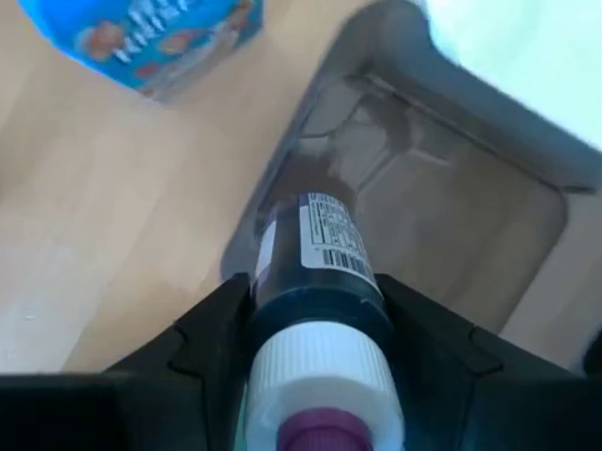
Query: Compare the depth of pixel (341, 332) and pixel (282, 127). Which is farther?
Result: pixel (282, 127)
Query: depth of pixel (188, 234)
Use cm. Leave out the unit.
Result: 23.7
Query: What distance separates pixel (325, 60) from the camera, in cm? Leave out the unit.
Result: 23.0
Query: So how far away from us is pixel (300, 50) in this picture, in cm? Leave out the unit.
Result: 22.7
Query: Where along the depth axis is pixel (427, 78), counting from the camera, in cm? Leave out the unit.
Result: 23.8
